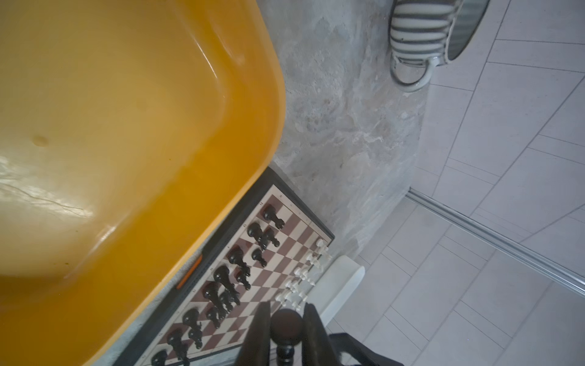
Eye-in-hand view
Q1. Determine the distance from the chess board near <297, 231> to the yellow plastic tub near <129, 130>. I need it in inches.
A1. The distance of the chess board near <297, 231> from the yellow plastic tub near <129, 130> is about 9.9 inches.

